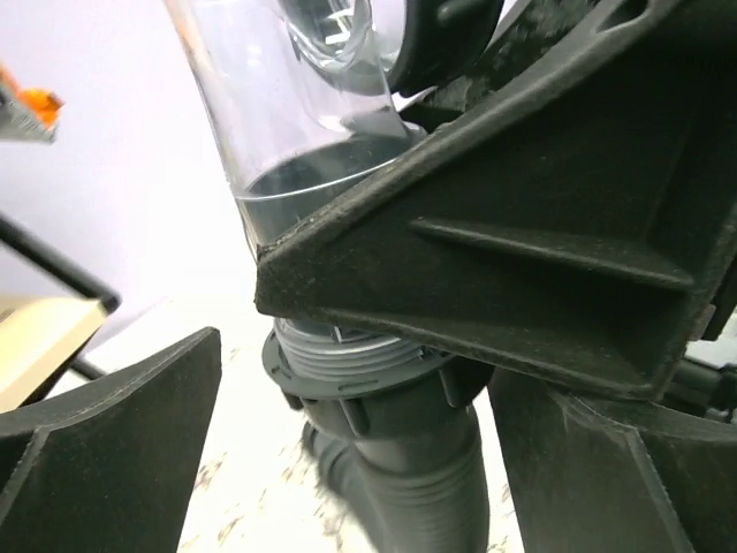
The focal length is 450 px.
1. Checking: how far is point x=407, y=138 from my camera right now? No need to be exact.
0.10 metres.
2. Camera distance of point x=560, y=356? No need to be exact.
0.09 metres.
3. What's the distance from my viewpoint to point x=697, y=249? No need to be exact.
0.07 metres.
4. depth of point x=399, y=211
No need to be exact.
0.08 metres.
5. What's farther from the viewpoint: point x=446, y=24 or point x=196, y=212?
Point x=196, y=212.
6. I'm wondering how far point x=560, y=356 is from point x=399, y=211. No need to be exact.
0.04 metres.
